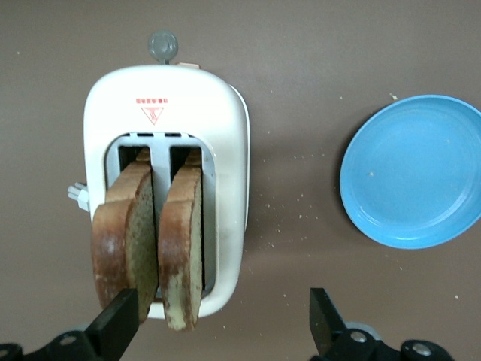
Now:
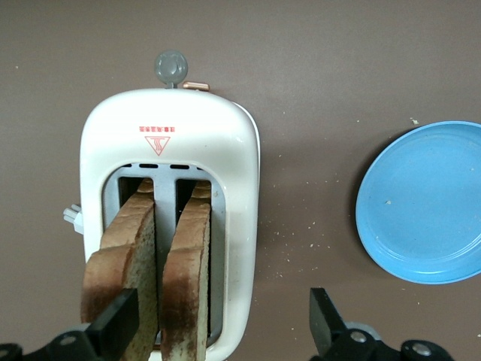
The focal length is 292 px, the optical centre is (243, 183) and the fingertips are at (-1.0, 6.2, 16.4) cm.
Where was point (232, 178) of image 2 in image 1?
[221, 144]
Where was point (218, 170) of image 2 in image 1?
[207, 137]
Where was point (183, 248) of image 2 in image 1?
[176, 200]
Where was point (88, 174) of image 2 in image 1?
[91, 143]
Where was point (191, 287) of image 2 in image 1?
[183, 229]
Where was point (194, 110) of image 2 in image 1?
[184, 83]
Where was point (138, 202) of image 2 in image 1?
[137, 167]
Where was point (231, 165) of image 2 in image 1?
[219, 132]
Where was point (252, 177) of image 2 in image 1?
[240, 143]
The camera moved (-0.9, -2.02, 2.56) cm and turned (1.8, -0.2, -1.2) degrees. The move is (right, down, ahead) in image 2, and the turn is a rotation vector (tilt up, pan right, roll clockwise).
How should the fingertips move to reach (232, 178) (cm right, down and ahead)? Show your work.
Same point in image 1: (221, 144)
Lens distortion: small
With the camera's turn undone = (221, 144) rotated by (-1.8, 0.2, 1.2) degrees = (223, 153)
Parallax in y = 153 - 178 = -25 px
Pixels from centre = 153 - 183 = -30 px
Depth = (focal length * move down - pixels from centre * move ahead) / parallax = (292 * (-2.02) - (-30) * 2.56) / (-25) = (-589.84 - (-76.8)) / (-25) = -513.04 / (-25) = 20.5 cm
Right of the camera = (x - centre x) * depth / focal length = (232 - 243) * 20.5 / 292 = -0.8 cm
Down from the camera = (y - centre y) * depth / focal length = (178 - 183) * 20.5 / 292 = -0.4 cm
Offset = (right, down, depth) - fingertips = (-0.8, -0.4, 20.5) - (-1.0, 6.2, 16.4) = (0.2, -6.6, 4.1) cm
Would closing now pinch that exact spot? no
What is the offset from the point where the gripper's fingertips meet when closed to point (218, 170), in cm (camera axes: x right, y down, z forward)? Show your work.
Same point in image 1: (207, 137)
Lens distortion: small
With the camera's turn undone = (207, 137) rotated by (-1.8, 0.2, 1.2) degrees = (209, 146)
Parallax in y = 146 - 170 = -24 px
Pixels from centre = 146 - 183 = -37 px
Depth = (focal length * move down - pixels from centre * move ahead) / parallax = (292 * (-2.02) - (-37) * 2.56) / (-24) = (-589.84 - (-94.72)) / (-24) = -495.12 / (-24) = 20.6 cm
Right of the camera = (x - centre x) * depth / focal length = (218 - 243) * 20.6 / 292 = -1.8 cm
Down from the camera = (y - centre y) * depth / focal length = (170 - 183) * 20.6 / 292 = -0.9 cm
Offset = (right, down, depth) - fingertips = (-1.8, -0.9, 20.6) - (-1.0, 6.2, 16.4) = (-0.8, -7.1, 4.2) cm
Would closing now pinch that exact spot? no
